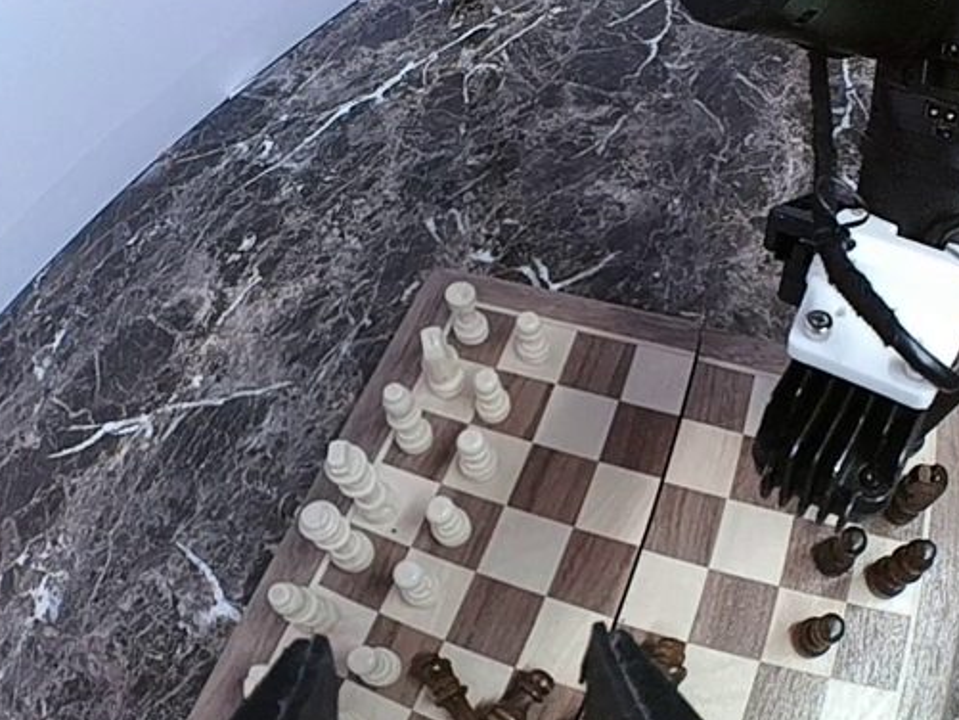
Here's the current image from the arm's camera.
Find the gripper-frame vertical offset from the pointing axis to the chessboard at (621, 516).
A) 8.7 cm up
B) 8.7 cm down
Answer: B
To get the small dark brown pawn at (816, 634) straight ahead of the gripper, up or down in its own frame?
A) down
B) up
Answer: A
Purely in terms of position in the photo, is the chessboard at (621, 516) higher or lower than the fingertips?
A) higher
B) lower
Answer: A
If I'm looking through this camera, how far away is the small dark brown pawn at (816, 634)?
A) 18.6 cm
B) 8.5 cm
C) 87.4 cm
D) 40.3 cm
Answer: A
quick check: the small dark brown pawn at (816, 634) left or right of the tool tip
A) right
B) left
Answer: A
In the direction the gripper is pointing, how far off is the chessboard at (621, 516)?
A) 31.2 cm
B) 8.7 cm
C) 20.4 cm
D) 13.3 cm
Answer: D
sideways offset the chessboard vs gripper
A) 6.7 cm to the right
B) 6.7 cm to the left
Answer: A
